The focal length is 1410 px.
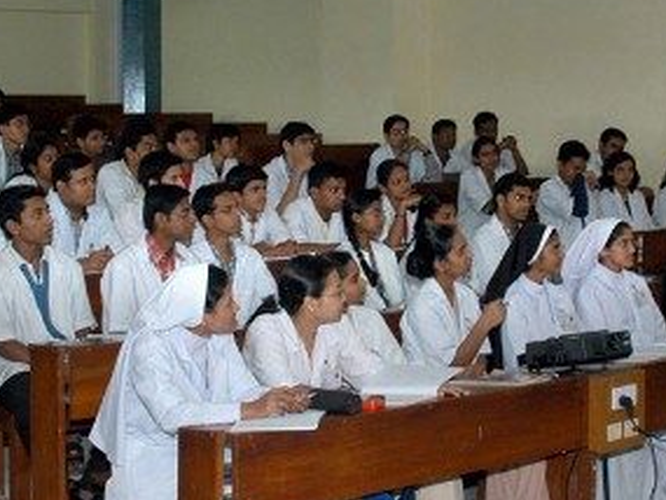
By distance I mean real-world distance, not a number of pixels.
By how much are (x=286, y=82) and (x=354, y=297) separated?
865 centimetres

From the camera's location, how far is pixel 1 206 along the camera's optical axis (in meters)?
5.77

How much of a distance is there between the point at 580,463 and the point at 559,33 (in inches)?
258

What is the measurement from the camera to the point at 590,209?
31.0 ft

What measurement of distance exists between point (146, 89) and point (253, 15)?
214 cm

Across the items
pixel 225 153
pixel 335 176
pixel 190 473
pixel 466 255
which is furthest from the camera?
pixel 225 153

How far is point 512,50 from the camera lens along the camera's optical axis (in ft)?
36.9

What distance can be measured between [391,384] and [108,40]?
11723 mm

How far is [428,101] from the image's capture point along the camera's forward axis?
12003 mm

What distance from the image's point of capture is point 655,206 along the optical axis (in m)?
9.62

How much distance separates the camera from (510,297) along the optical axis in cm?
538

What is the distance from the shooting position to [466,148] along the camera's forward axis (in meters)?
11.5

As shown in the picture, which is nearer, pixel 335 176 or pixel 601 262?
pixel 601 262

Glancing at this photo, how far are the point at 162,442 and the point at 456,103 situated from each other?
7.92 meters

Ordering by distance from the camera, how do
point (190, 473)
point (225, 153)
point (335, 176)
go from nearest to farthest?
point (190, 473) → point (335, 176) → point (225, 153)

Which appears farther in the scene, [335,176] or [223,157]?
[223,157]

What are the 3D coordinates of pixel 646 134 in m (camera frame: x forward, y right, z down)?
(10.29, 2.27, -0.84)

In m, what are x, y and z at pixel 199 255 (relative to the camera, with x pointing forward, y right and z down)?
(5.86, -0.56, 0.02)

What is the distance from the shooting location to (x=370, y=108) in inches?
476

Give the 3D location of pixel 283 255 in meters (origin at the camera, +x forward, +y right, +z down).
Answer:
(7.14, -0.25, 0.03)

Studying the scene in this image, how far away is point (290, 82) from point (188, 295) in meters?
8.96

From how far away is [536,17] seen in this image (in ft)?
36.2

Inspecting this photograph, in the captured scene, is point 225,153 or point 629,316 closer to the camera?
point 629,316
